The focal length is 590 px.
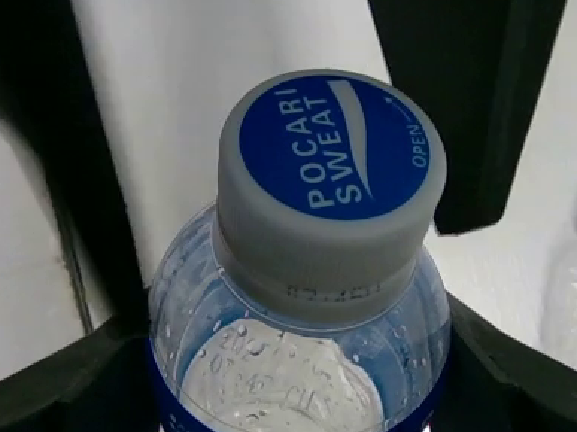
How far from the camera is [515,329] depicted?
1.482ft

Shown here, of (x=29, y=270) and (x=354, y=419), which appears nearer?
(x=354, y=419)

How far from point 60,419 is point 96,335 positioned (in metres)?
0.033

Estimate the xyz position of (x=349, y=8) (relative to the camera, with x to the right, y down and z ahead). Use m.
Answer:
(0.050, -0.170, 0.476)

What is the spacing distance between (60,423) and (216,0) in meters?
0.457

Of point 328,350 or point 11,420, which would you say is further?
point 328,350

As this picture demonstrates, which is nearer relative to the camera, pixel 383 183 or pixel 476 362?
pixel 383 183

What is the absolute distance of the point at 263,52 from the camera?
1.573 feet

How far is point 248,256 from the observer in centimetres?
7.9

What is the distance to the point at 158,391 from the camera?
109mm

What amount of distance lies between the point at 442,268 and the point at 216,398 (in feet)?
1.253

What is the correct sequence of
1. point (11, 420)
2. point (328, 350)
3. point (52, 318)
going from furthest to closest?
point (52, 318) > point (328, 350) > point (11, 420)

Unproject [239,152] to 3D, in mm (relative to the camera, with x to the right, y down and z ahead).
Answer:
(-6, -8, 74)

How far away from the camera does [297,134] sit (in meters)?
0.077

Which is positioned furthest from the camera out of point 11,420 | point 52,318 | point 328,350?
point 52,318

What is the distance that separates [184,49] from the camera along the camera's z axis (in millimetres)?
485

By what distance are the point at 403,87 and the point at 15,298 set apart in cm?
45.9

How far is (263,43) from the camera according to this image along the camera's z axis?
48.0 centimetres

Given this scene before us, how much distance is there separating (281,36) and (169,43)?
0.093m

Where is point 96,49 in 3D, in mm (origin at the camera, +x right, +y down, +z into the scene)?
(-159, -138, 490)

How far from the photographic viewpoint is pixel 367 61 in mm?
472

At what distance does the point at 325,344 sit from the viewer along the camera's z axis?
3.74 inches

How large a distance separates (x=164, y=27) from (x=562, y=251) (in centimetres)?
36.8
